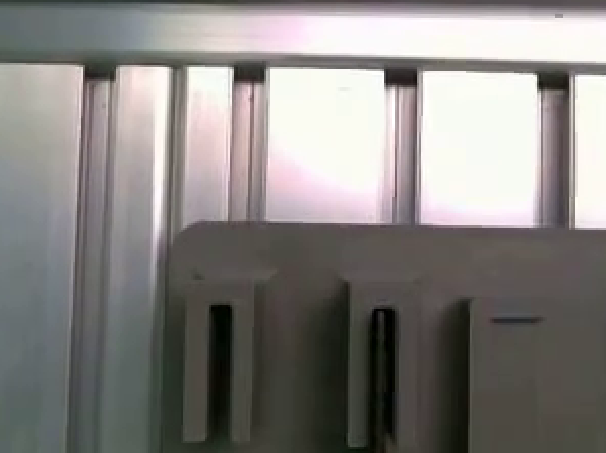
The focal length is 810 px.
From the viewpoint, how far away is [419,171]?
8.12 inches

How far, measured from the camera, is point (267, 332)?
199mm

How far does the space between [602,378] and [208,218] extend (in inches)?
4.18

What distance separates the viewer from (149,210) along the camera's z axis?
8.10 inches

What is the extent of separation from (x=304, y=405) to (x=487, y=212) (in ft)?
0.221

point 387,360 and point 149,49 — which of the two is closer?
point 387,360

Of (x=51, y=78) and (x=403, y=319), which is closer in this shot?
(x=403, y=319)

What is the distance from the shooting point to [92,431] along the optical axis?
205 millimetres

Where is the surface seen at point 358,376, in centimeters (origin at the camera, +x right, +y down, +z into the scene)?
(1.2, 3.3, 18.1)

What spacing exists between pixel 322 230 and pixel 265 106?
0.036 metres

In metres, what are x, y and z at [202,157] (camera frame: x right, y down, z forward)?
(-0.026, -0.018, 0.207)

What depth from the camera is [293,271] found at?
19.9cm

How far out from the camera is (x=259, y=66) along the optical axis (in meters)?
0.208

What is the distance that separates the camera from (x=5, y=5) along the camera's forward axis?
20.6cm

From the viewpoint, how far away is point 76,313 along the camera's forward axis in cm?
20.6

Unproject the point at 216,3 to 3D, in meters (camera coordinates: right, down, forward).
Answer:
(-0.022, -0.058, 0.207)

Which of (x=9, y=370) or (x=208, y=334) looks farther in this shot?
(x=9, y=370)

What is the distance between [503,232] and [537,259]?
0.035 feet

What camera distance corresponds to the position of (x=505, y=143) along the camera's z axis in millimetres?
208

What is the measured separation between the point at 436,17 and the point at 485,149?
0.120ft

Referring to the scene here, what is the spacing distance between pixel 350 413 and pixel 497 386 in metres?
0.037
